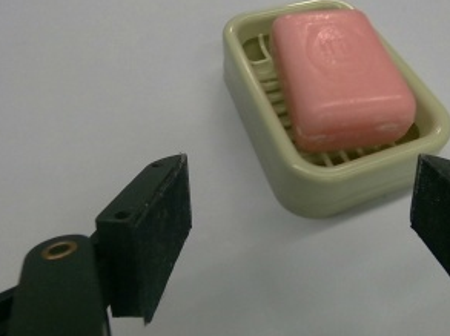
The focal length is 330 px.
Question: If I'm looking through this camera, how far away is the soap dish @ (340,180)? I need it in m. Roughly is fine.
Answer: approx. 0.14 m

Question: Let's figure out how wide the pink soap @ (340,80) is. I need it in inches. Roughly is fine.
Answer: approx. 2 in

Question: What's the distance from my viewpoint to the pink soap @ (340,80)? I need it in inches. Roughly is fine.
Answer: approx. 6 in

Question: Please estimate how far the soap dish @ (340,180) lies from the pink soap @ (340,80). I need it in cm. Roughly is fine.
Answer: approx. 4 cm

